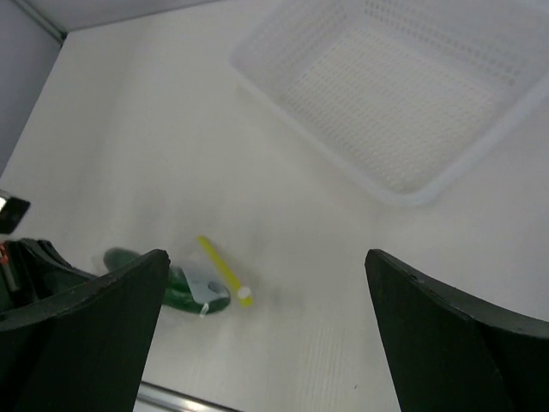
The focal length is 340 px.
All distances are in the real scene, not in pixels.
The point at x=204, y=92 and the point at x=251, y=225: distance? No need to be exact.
281mm
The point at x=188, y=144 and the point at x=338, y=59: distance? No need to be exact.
279mm
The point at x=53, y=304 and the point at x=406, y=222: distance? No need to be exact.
384mm
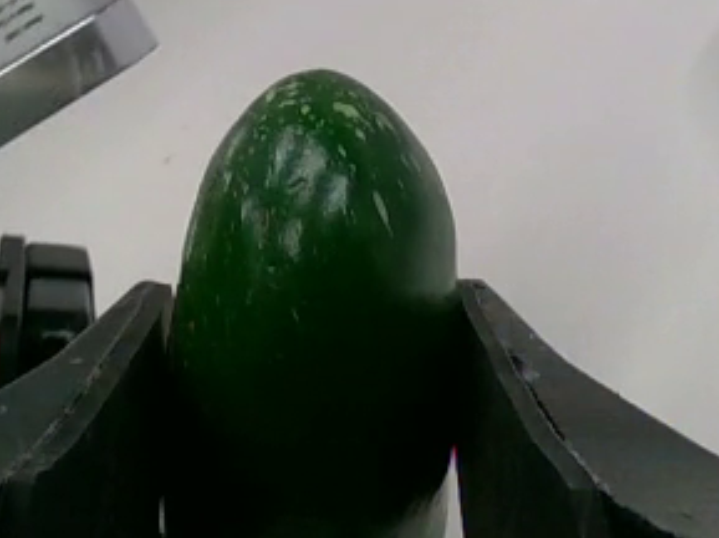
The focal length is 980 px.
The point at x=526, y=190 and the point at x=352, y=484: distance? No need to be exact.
324mm
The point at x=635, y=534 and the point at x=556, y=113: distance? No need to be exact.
403mm
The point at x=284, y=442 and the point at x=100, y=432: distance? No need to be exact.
28mm
